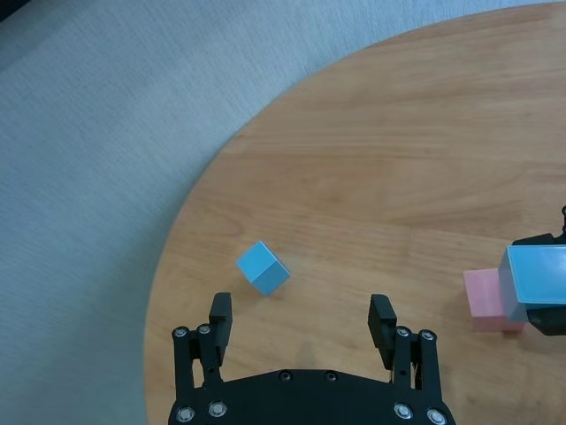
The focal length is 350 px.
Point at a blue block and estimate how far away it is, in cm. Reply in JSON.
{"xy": [260, 266], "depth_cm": 29.5}
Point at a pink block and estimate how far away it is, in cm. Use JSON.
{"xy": [482, 282], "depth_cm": 21.5}
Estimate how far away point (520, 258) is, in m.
0.17
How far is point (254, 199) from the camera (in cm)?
39.1
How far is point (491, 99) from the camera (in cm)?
33.2
